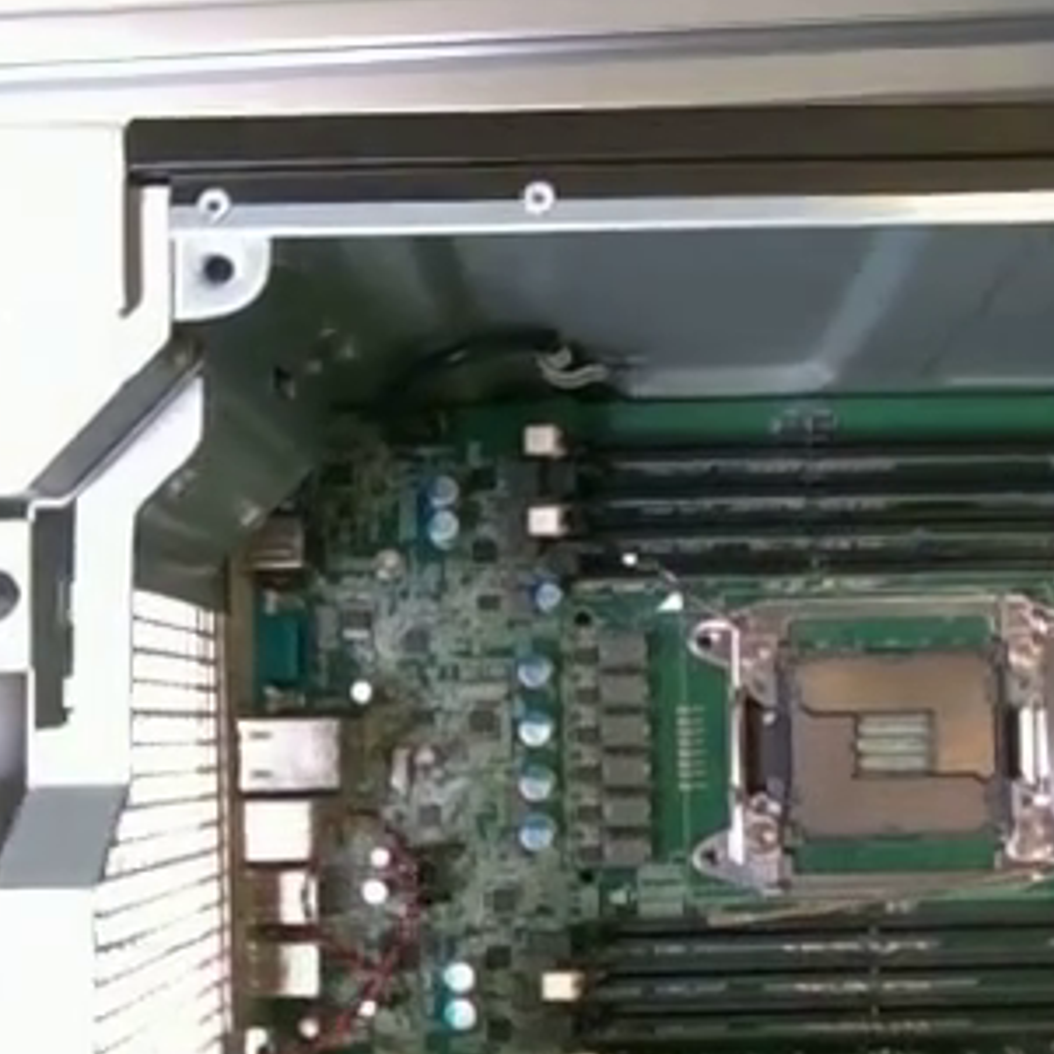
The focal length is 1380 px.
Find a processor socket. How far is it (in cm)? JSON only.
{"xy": [898, 726], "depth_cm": 35.6}
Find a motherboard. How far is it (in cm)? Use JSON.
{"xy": [842, 779], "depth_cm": 35.5}
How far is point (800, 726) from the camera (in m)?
0.355
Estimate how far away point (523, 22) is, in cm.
38.3
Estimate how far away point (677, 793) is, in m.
0.357
